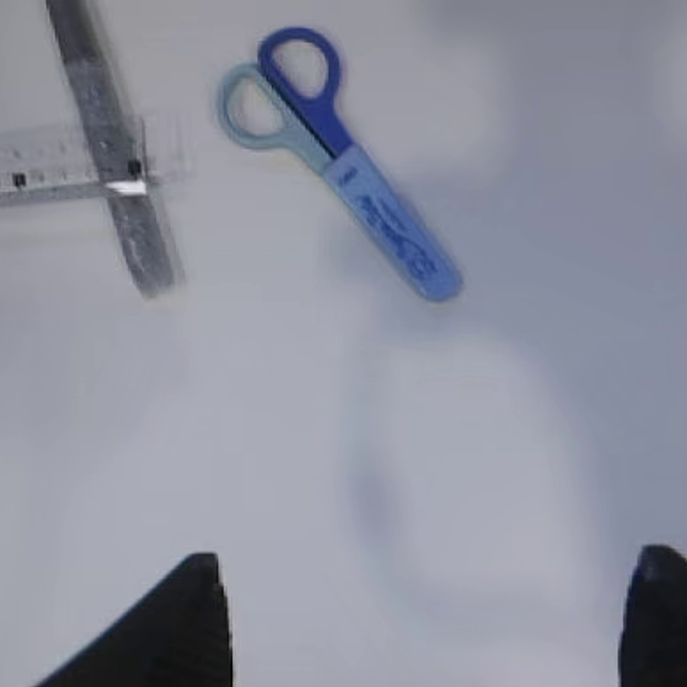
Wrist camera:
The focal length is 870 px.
The scissors, left of the hand or right of it?
I'd say left.
What's the approach distance from the fingertips to the scissors? No need to be exact.
Approx. 26 cm.
